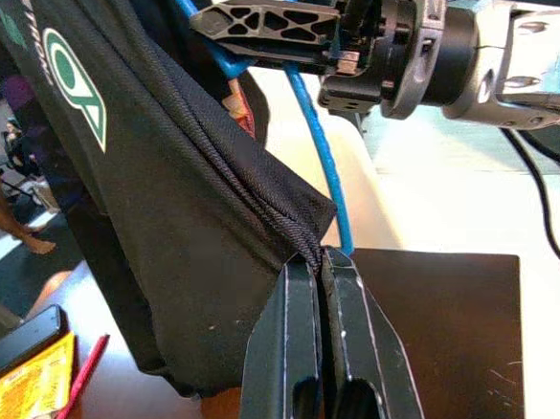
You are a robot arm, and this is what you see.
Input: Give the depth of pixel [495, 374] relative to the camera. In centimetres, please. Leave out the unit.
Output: 34.3
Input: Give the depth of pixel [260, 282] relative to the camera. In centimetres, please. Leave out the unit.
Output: 10.9
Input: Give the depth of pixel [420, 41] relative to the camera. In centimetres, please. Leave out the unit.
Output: 16.3
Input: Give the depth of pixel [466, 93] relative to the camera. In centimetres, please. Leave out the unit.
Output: 18.2
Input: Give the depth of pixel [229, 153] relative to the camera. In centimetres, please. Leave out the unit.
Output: 9.1
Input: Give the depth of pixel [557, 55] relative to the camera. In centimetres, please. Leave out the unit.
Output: 16.7
